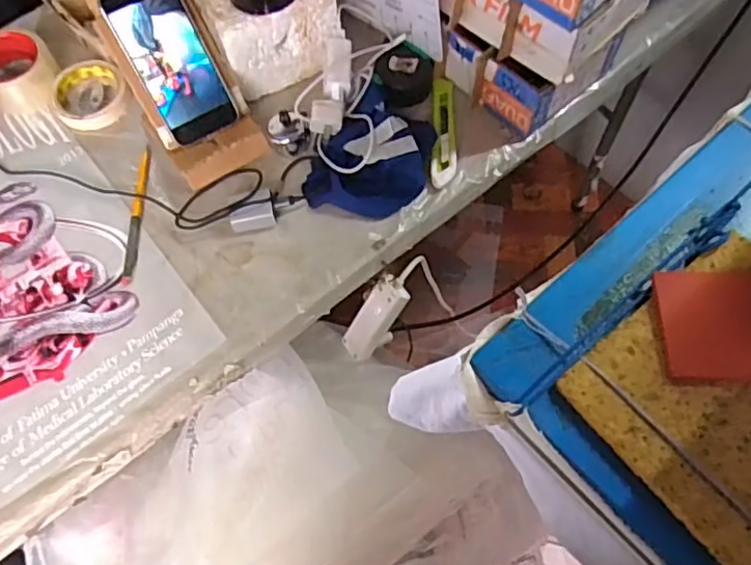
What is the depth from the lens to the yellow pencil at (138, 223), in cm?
71.8
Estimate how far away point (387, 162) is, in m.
0.69
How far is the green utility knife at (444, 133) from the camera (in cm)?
74.1
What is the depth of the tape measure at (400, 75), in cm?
75.9
